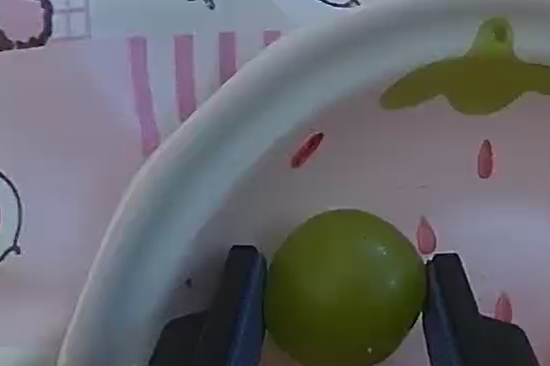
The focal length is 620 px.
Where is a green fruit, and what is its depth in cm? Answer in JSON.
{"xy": [345, 291], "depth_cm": 11.1}
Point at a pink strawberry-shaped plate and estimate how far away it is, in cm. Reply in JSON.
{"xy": [546, 136], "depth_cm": 15.1}
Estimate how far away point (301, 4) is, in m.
0.133
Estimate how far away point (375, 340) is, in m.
0.113
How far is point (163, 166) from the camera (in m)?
0.108
